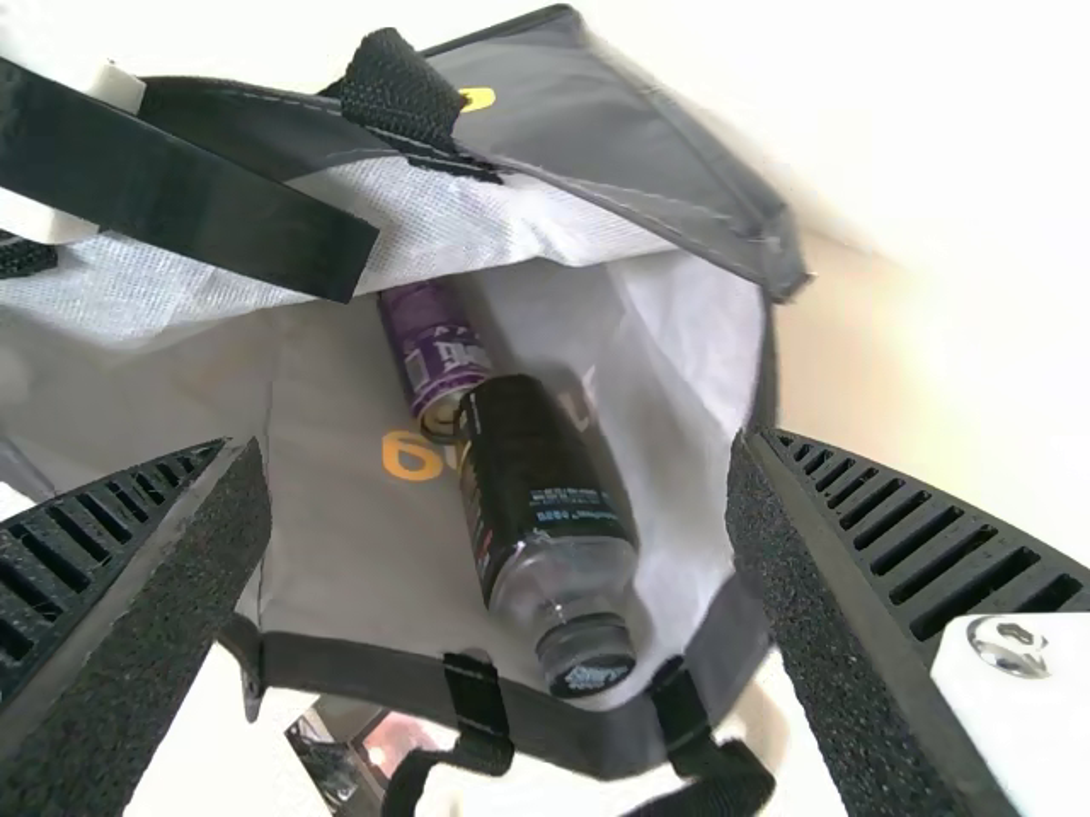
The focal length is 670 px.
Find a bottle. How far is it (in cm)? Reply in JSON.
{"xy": [547, 501], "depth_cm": 30.6}
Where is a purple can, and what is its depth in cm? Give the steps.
Position in the image: (433, 349)
Endpoints: (399, 371), (480, 345)
Span in the image = √((480 - 399)² + (371 - 345)²) = 85 px
Physical span ≈ 5.3 cm
Distance = focal length · physical span / span in the image = 670 · 5.3 / 85 = 41.8 cm
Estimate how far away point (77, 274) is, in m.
0.17
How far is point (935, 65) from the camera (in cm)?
30.2
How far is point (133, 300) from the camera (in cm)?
17.5
